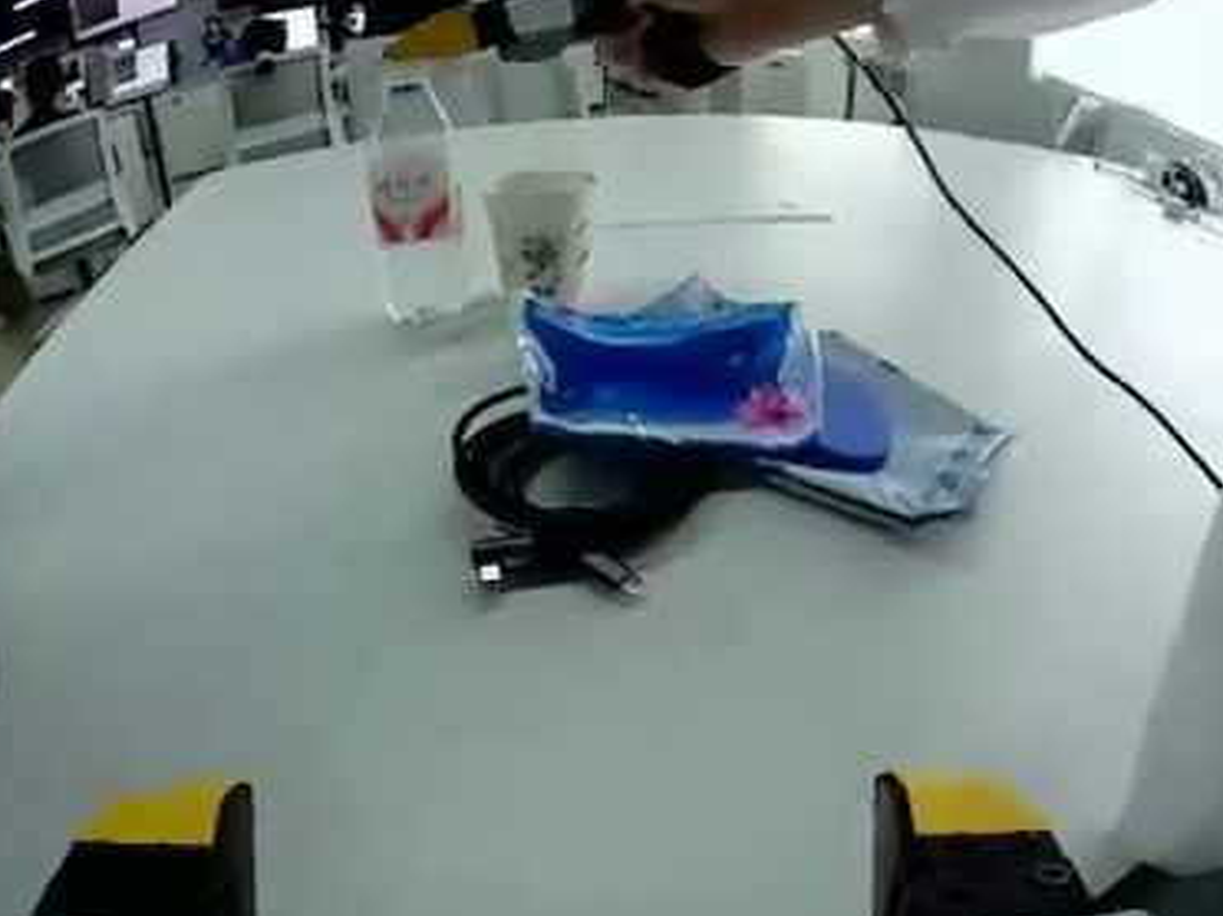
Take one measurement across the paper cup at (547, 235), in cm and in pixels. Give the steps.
Actual span ~ 6.1 cm
Edges: (492, 235), (591, 235)
Apparent span = 591 - 492 = 99 px
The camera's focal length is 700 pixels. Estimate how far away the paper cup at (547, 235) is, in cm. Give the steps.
Distance = focal length * actual span / apparent span = 700 * 6.1 / 99 = 43.1 cm
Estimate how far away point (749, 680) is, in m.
0.221
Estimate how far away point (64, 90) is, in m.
1.893
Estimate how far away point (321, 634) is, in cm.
24.1
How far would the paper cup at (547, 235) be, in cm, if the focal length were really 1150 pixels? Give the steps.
Distance = focal length * actual span / apparent span = 1150 * 6.1 / 99 = 70.9 cm
